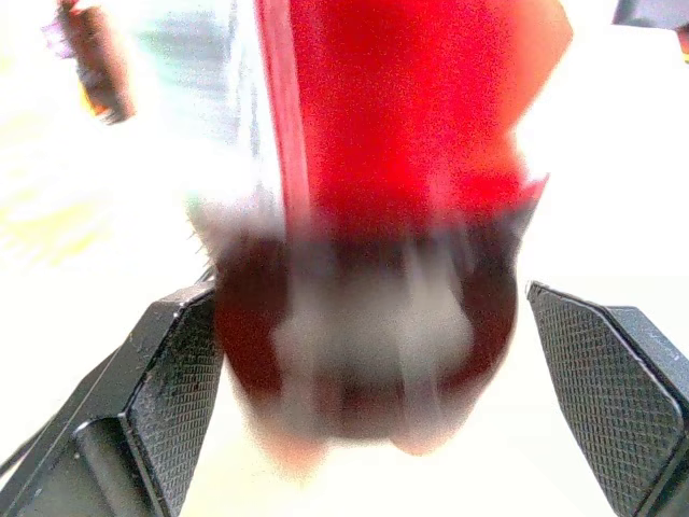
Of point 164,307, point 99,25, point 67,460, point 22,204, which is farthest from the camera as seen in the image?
point 99,25

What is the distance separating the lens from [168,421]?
0.066m

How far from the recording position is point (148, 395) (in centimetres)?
6.1

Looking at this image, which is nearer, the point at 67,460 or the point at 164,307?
the point at 67,460

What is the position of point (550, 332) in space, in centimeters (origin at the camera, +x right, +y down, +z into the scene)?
(4.5, 1.6, 9.2)

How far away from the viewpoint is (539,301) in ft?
0.315

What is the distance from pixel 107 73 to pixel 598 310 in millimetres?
349

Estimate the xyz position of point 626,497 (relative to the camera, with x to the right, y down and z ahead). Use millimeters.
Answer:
(45, 38, 67)

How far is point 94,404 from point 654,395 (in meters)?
0.079

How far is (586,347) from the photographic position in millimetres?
79

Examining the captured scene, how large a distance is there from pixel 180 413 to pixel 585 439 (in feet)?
0.244

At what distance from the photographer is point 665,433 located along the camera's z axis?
59mm

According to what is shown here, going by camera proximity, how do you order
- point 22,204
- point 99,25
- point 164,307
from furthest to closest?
1. point 99,25
2. point 22,204
3. point 164,307

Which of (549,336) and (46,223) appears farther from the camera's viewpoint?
(46,223)

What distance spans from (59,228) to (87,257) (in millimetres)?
22

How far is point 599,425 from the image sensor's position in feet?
0.246

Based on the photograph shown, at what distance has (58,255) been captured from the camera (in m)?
0.209

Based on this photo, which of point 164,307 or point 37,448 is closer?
point 37,448

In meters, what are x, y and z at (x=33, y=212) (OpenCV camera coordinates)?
(-0.139, -0.021, 0.190)

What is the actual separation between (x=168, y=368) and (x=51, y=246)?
0.180m

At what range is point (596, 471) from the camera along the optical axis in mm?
76

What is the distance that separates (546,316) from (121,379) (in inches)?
3.29

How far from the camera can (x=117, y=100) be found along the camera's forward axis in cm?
32.0
